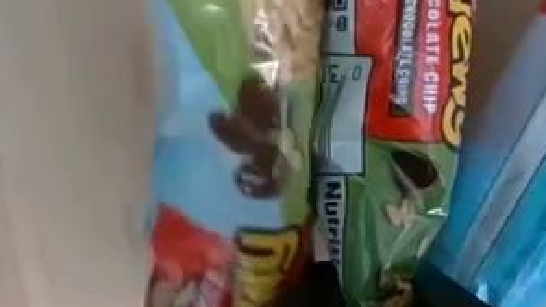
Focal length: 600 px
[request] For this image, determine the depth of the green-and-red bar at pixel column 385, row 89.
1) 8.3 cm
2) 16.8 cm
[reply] 1
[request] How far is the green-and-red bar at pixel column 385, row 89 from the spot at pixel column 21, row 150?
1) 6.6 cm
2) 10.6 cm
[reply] 2
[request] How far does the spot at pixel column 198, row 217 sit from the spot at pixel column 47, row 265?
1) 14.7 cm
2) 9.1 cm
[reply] 2
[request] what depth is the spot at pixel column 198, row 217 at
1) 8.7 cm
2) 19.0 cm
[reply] 1
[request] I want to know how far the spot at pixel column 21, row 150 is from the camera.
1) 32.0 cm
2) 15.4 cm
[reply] 2
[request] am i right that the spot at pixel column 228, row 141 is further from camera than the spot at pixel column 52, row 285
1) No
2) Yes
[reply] 1
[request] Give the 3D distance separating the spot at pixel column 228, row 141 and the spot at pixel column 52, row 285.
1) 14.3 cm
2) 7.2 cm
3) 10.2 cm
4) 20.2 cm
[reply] 3
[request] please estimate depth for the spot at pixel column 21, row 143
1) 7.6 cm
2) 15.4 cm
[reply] 2
